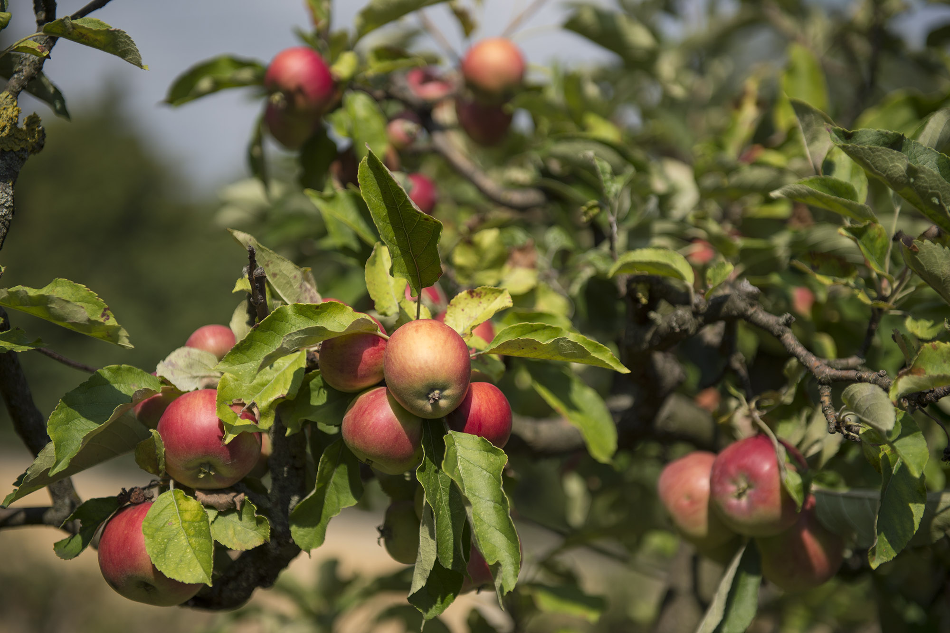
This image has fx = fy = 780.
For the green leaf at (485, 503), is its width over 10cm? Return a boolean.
false
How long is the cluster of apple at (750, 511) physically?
15.1cm
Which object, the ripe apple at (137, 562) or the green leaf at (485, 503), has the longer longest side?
the green leaf
